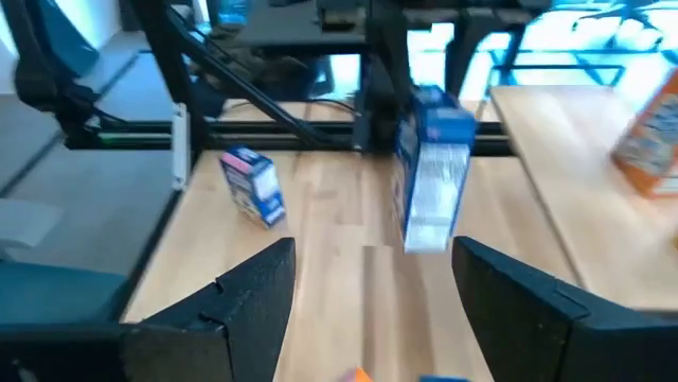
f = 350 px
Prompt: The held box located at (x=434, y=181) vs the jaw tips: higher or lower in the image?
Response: Higher.

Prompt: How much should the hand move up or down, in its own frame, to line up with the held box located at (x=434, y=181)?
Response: Down by 0.031 m.

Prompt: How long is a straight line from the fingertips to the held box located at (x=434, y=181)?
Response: 0.172 m.

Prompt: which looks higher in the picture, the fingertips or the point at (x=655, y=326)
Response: The fingertips.

